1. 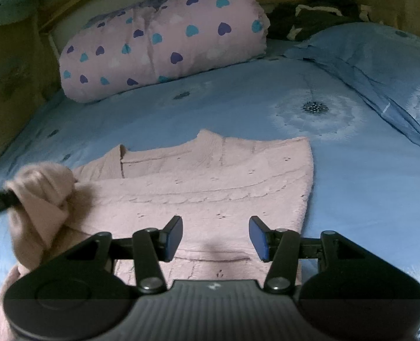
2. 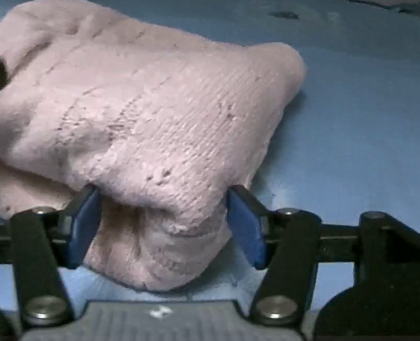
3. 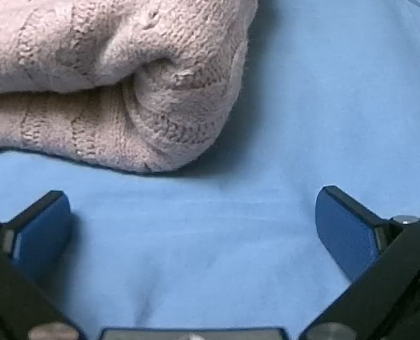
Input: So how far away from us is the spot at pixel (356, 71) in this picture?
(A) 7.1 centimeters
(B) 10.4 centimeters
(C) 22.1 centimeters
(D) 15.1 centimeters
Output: (C) 22.1 centimeters
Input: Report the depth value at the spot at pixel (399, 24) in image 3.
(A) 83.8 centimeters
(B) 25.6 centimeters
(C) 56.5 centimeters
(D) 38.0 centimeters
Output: (B) 25.6 centimeters
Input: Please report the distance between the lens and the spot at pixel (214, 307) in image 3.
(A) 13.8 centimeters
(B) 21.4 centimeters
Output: (A) 13.8 centimeters
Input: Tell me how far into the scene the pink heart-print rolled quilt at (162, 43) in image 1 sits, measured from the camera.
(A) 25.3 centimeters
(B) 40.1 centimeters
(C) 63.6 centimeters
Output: (C) 63.6 centimeters
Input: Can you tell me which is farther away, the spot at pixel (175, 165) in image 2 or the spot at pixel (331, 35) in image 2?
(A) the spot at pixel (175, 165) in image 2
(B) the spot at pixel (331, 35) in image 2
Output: (B) the spot at pixel (331, 35) in image 2
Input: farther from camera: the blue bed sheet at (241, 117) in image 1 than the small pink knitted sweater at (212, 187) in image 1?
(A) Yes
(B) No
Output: (A) Yes
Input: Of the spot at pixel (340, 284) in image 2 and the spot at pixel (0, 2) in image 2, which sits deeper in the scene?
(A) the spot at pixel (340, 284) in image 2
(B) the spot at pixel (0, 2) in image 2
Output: (B) the spot at pixel (0, 2) in image 2
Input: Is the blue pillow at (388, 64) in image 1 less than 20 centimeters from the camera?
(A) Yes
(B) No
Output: (B) No
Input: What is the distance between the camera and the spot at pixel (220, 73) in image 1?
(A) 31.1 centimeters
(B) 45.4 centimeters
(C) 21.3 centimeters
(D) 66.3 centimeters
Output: (D) 66.3 centimeters
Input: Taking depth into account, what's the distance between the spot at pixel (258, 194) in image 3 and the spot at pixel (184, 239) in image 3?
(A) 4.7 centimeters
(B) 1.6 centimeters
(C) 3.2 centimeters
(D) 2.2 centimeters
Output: (C) 3.2 centimeters
